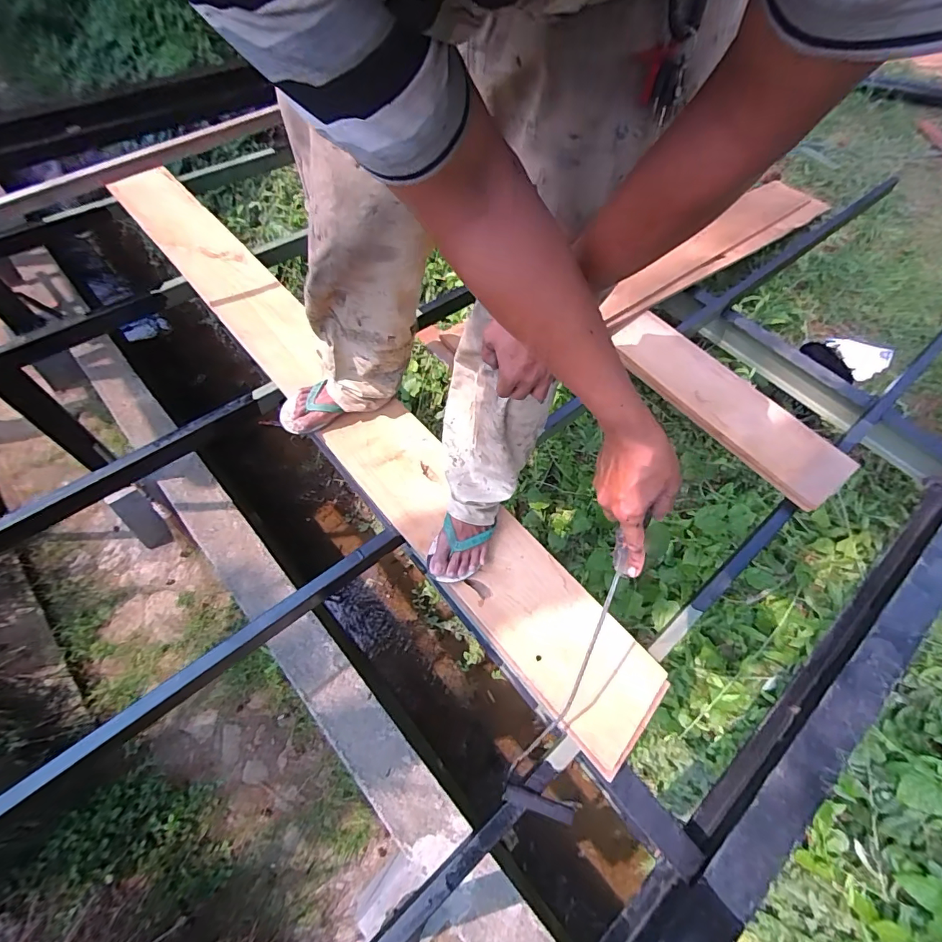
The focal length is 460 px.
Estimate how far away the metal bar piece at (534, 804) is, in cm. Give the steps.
Edges: (504, 791), (574, 817)
Physical size: about 11.8 cm
Size in pixels = sqrt((574 - 504)^2 + (817 - 791)^2) = 75 px
Distance = focal length * physical size / size in pixels = 460 * 11.8 / 75 = 72.4 cm
